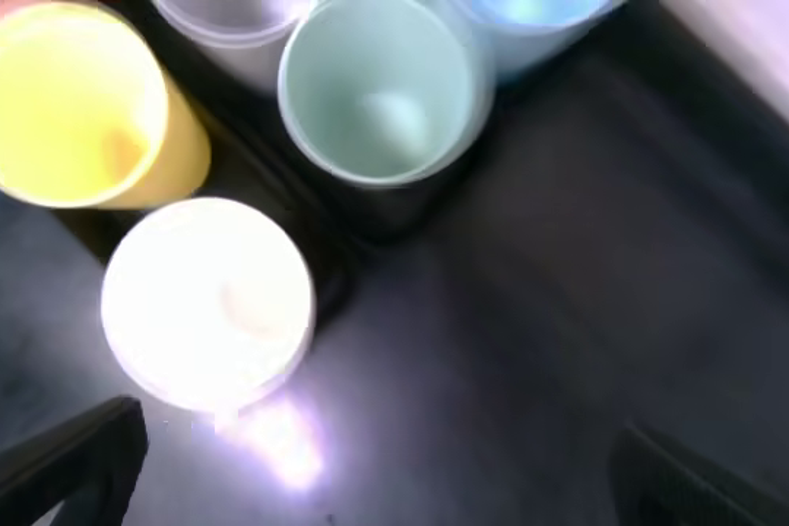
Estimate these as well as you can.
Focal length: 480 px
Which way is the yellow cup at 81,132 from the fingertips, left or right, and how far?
5.9 inches left
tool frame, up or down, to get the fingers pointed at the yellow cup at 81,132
up
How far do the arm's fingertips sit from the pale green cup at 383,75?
7.9 inches
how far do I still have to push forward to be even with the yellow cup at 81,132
6.4 inches
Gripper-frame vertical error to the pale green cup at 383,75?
1.7 inches up
